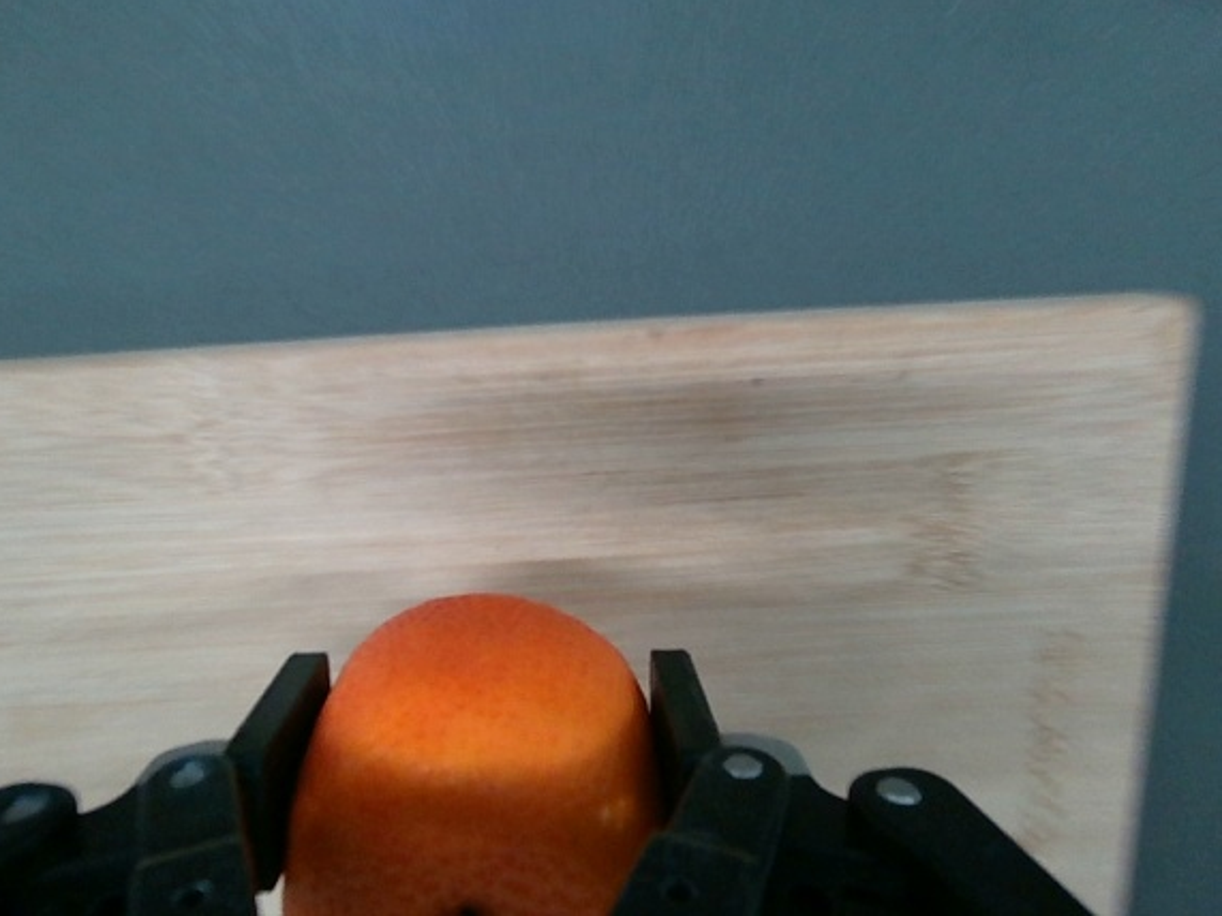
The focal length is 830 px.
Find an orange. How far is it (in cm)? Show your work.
Location: (478, 777)
Edges: (309, 755), (653, 755)
Size in the image = 653 - 309 = 344 px
Physical size ≈ 5.6 cm
Depth = focal length · physical size / size in the image = 830 · 5.6 / 344 = 13.5 cm
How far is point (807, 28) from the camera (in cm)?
19.5
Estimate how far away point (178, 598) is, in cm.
21.5
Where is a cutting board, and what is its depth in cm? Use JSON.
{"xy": [895, 518], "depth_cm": 20.8}
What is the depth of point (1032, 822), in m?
0.229
